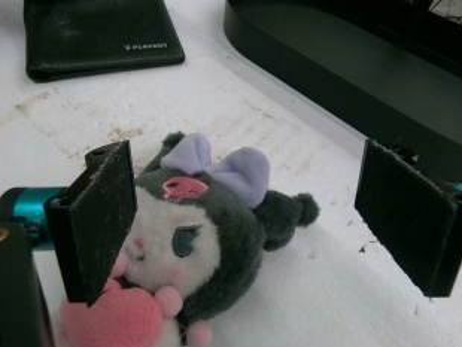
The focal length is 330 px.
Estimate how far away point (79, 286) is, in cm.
7.4
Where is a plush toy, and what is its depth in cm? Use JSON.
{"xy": [212, 218], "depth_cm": 11.6}
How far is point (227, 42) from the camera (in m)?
0.289
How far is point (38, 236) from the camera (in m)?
0.079
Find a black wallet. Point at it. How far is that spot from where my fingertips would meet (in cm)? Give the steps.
Where the fingertips would meet: at (245, 197), depth ≈ 11.2 cm
Black wallet: at (90, 36), depth ≈ 25.3 cm
Ahead = object depth - fingertip depth = 25.3 - 11.2 = 14.1 cm
Right of the fingertips ≈ -11.1 cm
Down from the fingertips ≈ -11.8 cm
Total distance = sqrt(ahead^2 + right^2 + down^2) = sqrt(14.1^2 + (-11.1)^2 + (-11.8)^2) = 21.5 cm
